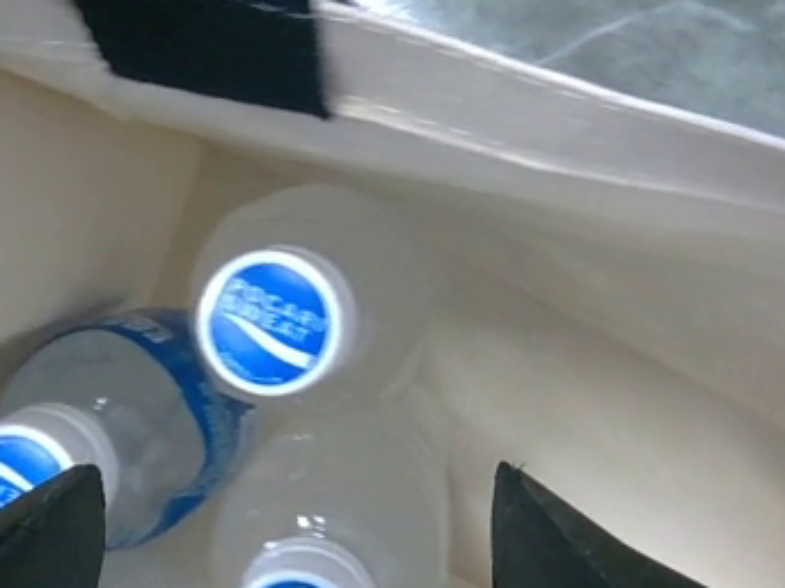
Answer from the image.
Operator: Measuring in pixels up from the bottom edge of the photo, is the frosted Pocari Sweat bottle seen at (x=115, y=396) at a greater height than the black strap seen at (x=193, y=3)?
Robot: No.
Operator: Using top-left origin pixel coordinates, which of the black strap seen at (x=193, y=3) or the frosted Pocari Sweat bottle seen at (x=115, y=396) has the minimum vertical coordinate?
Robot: The black strap.
